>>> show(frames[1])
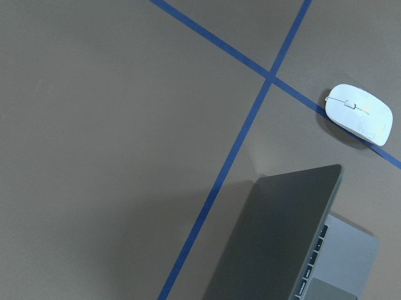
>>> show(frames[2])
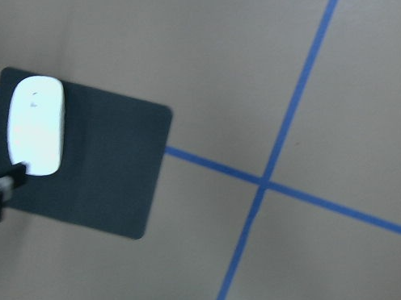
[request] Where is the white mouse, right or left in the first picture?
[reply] Right
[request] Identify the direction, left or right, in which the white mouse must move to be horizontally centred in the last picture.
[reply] Right
